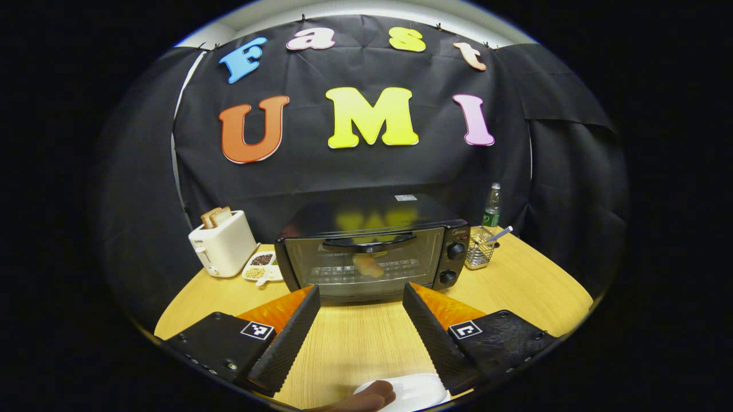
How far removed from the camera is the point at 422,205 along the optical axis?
1.232 feet

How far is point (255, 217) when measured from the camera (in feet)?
1.985

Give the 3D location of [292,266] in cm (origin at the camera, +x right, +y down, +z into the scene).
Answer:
(-11.6, 10.5, 26.8)

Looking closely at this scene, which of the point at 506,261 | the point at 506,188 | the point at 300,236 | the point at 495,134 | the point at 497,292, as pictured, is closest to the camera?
the point at 300,236

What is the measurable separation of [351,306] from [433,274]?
175 mm

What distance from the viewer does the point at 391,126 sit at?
1.932 ft

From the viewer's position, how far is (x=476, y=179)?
645mm

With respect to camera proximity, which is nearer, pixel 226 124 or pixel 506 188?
pixel 226 124

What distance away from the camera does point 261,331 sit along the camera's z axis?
0.198 feet

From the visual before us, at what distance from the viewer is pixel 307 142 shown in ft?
1.864

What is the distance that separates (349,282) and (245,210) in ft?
1.755

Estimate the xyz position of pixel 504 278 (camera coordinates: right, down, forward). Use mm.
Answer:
(344, 193, 319)

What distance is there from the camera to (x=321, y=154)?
58.4cm

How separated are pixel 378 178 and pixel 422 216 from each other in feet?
1.145

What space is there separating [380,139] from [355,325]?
61.5 cm

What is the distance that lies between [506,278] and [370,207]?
0.397 metres

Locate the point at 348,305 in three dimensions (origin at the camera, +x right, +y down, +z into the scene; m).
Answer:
(-0.032, 0.220, 0.325)

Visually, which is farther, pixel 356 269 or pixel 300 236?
pixel 356 269

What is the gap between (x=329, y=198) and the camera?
62.0 cm

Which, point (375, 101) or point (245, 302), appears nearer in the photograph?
point (245, 302)

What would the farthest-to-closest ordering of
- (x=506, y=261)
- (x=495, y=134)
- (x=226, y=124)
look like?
(x=495, y=134), (x=226, y=124), (x=506, y=261)

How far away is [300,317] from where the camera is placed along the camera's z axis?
0.305 feet

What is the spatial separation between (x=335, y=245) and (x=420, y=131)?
58.3 centimetres
